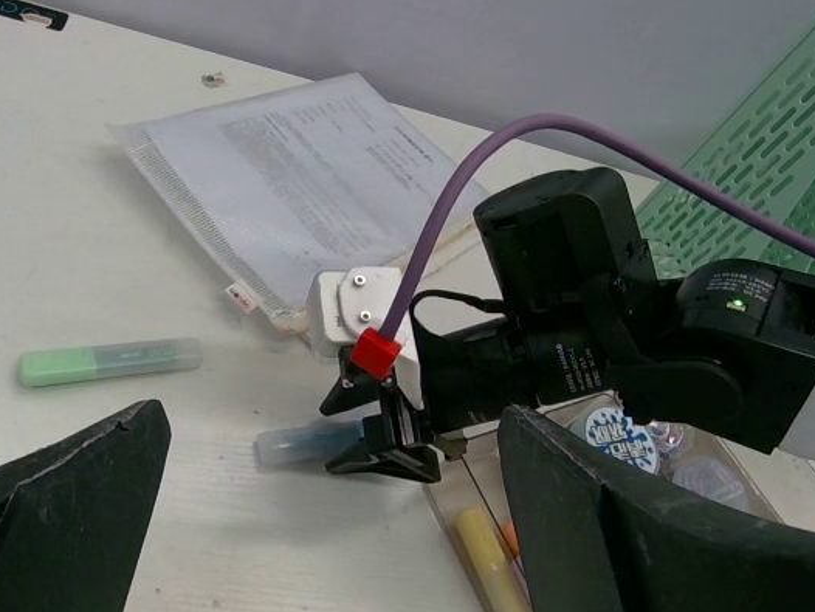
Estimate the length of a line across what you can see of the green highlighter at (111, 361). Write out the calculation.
True size ≈ 11.9 cm
Edge pixels: (17, 371), (201, 352)
Size in pixels = √((201 − 17)² + (371 − 352)²) = 185 px
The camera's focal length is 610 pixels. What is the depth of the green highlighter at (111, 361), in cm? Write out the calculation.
Depth = focal length × true size ÷ size in pixels = 610 × 11.9 ÷ 185 = 39.2 cm
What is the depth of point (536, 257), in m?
0.29
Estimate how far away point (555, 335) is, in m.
0.31
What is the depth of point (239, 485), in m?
0.41
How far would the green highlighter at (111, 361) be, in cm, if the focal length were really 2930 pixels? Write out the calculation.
Depth = focal length × true size ÷ size in pixels = 2930 × 11.9 ÷ 185 = 188.5 cm
